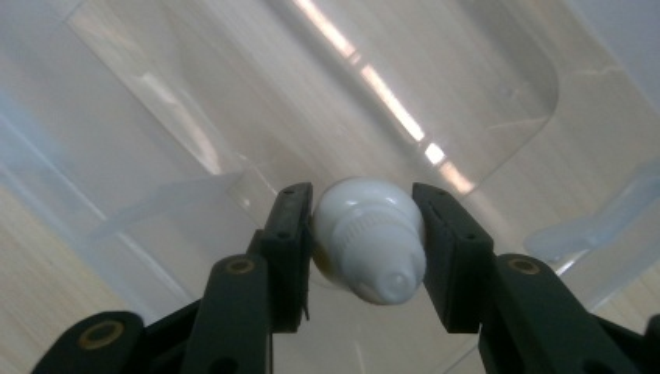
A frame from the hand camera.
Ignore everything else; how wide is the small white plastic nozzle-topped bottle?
~1.1 in

